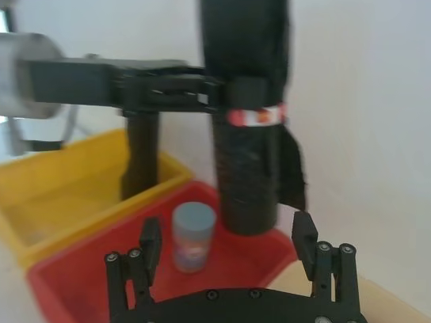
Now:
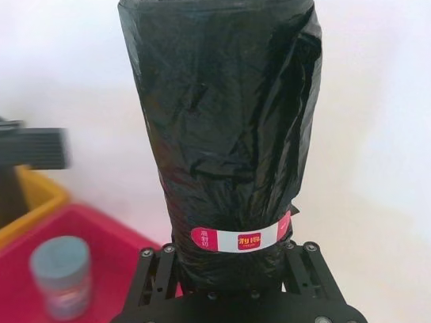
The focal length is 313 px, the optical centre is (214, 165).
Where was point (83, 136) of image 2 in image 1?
hidden
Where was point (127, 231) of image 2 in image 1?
hidden
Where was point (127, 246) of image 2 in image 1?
hidden
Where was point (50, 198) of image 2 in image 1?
[177, 175]
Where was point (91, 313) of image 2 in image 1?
[206, 271]
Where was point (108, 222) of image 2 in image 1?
hidden
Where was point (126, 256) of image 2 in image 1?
hidden
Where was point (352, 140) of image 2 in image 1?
out of view
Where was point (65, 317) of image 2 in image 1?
[188, 269]
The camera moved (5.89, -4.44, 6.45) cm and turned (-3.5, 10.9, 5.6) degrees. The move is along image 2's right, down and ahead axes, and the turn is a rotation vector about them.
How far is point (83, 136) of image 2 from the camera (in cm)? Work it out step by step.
Same point in image 1: hidden, so can't triangulate
Depth ≈ 32.8 cm
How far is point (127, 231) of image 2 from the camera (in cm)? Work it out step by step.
Same point in image 1: hidden, so can't triangulate
Depth ≈ 34.7 cm
